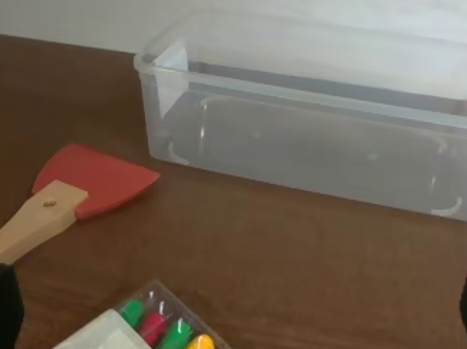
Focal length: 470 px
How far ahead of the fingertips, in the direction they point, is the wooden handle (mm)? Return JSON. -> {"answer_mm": 204}
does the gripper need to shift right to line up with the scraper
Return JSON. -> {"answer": false}
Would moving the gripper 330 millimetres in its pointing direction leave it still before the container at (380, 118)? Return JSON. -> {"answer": false}
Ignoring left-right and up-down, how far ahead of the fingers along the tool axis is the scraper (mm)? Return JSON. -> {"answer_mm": 249}
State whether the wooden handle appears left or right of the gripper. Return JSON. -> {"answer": "left"}
